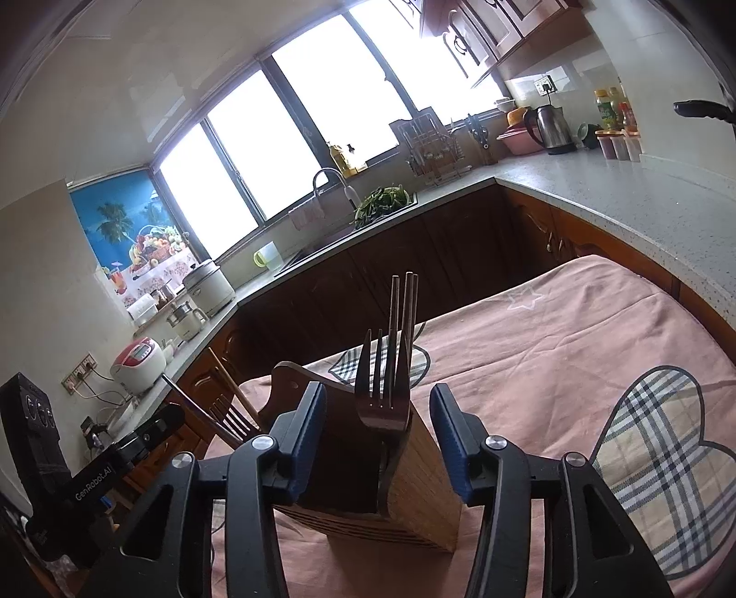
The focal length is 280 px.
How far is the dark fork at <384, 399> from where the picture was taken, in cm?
13.0cm
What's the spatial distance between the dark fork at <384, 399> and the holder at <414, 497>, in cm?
6.5cm
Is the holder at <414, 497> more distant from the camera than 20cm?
no
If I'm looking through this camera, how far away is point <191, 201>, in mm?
1908mm
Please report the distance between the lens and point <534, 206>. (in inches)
27.8in
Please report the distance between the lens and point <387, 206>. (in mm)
1292mm
